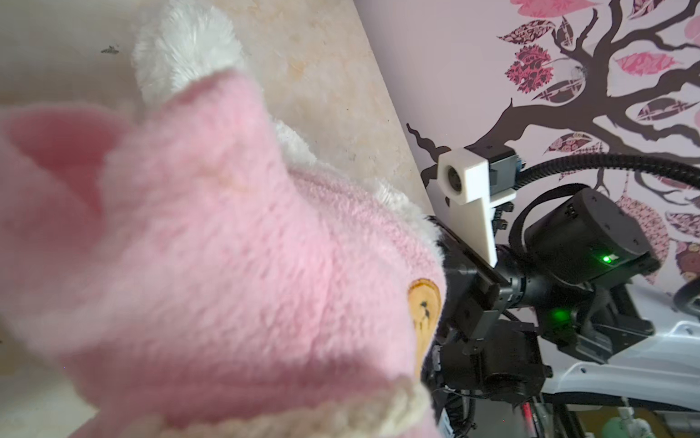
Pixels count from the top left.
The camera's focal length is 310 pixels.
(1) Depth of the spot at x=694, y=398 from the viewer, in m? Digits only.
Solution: 0.36
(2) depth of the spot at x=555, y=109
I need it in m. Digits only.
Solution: 0.61
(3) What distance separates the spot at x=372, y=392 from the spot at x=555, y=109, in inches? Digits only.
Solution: 28
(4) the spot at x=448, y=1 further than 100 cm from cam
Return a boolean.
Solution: False
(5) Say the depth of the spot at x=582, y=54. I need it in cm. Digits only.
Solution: 57
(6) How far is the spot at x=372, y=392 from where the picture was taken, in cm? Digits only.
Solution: 7
